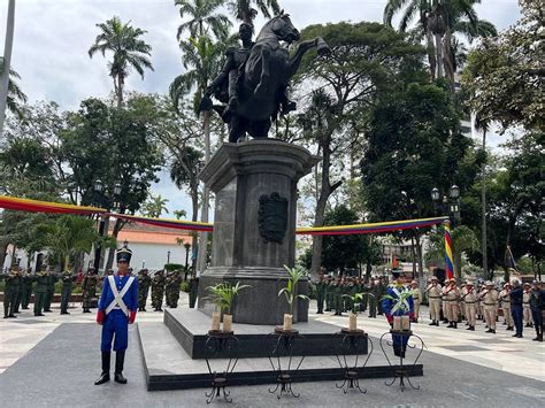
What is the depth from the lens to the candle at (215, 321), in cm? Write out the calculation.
Edge pixels: (216, 311), (215, 331)
Physical size across the view: about 28.9 cm
Size in the image = sqrt((216 - 215)^2 + (331 - 311)^2) = 20 px
Focal length: about 410 px
Distance from the camera = focal length * physical size / size in the image = 410 * 28.9 / 20 = 592.5 cm
